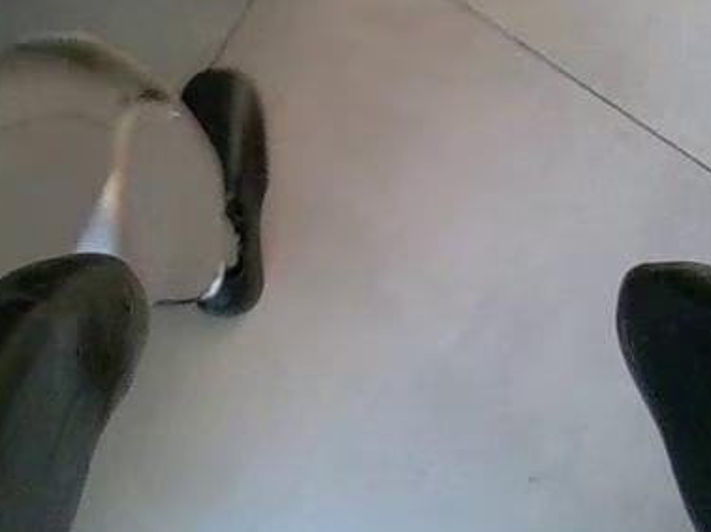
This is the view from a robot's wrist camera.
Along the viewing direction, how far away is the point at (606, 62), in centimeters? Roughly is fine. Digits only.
59
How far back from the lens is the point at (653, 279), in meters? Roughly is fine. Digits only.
0.09
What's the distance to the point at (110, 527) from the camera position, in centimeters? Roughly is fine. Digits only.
65
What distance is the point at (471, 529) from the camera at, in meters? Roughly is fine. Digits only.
0.64
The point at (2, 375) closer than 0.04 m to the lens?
no
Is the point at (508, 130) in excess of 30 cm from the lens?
yes
